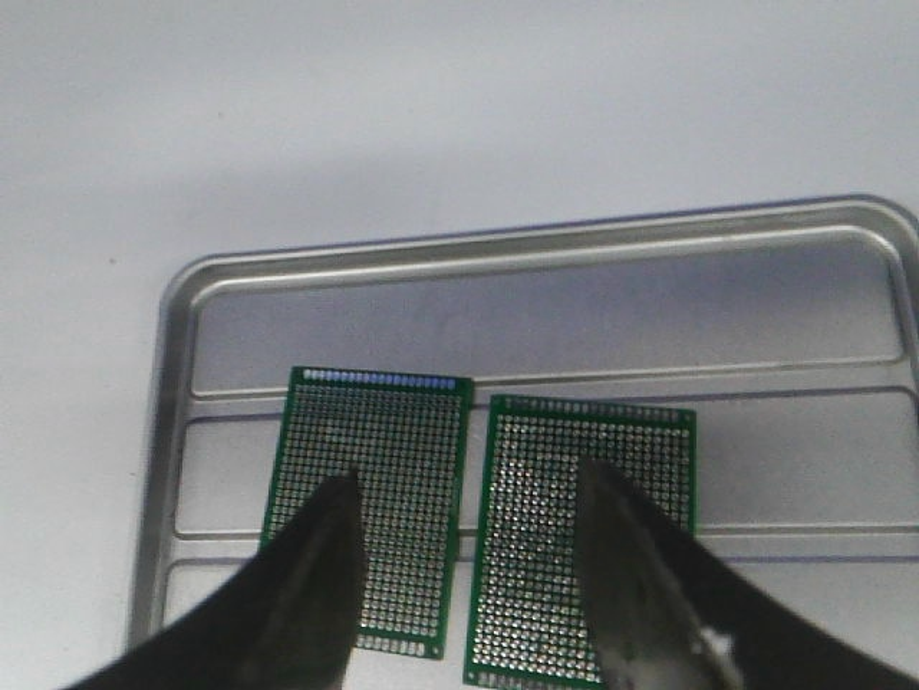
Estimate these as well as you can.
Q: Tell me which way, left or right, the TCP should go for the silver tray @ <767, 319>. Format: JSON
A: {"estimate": "right"}
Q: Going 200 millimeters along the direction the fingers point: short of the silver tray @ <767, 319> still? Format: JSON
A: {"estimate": false}
